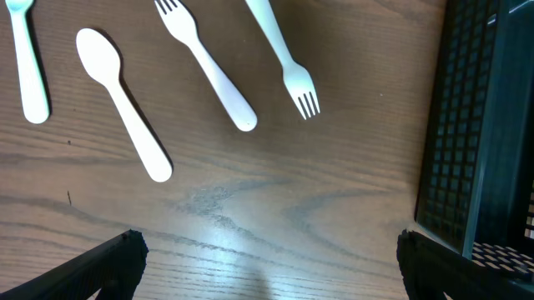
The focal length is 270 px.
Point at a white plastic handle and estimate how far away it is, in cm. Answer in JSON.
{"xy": [158, 167], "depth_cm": 26.6}
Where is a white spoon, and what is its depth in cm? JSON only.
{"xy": [98, 55], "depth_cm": 26.1}
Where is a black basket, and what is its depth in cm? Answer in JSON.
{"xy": [476, 199], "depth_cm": 19.9}
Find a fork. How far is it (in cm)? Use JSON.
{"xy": [297, 78], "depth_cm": 26.6}
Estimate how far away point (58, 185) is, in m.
0.262
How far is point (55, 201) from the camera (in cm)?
26.2
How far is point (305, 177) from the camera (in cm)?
27.5
